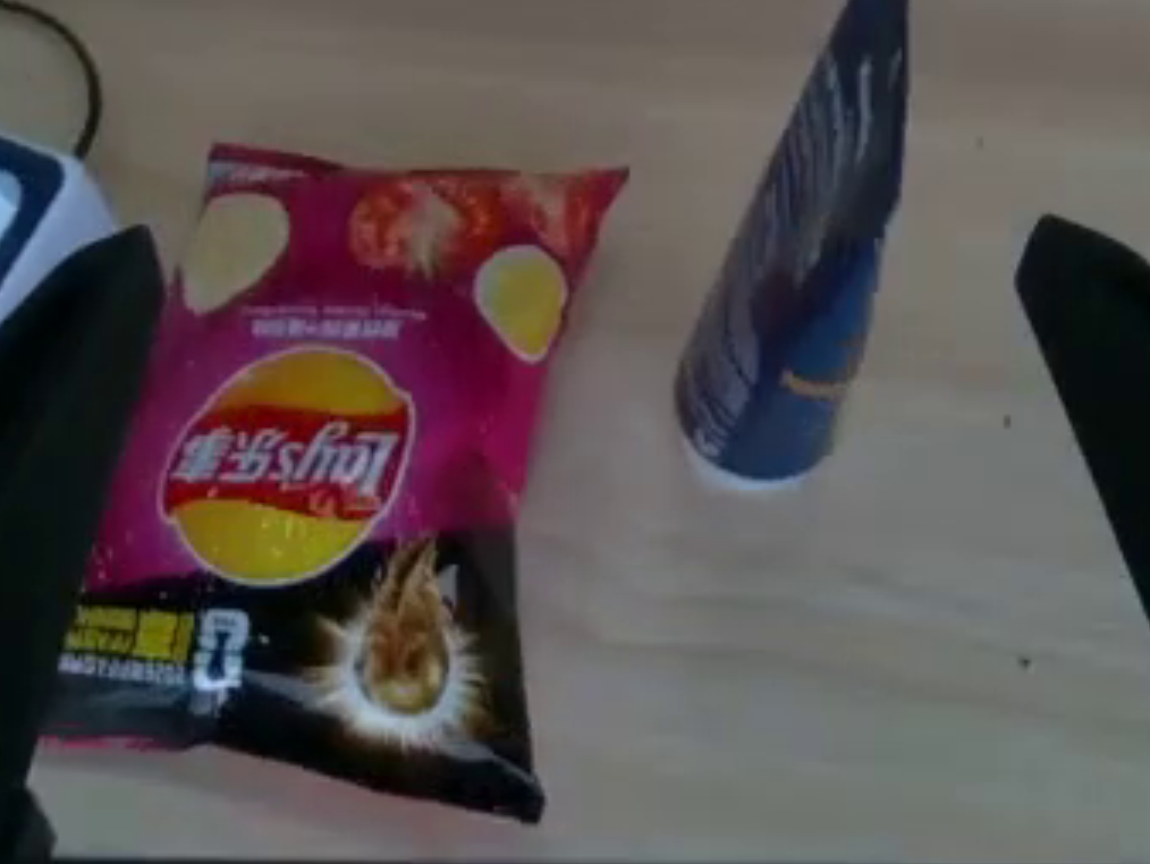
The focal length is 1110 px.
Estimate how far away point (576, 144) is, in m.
0.470
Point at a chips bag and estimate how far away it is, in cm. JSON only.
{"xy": [297, 630], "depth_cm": 30.8}
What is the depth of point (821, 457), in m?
0.372
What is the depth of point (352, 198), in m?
0.397
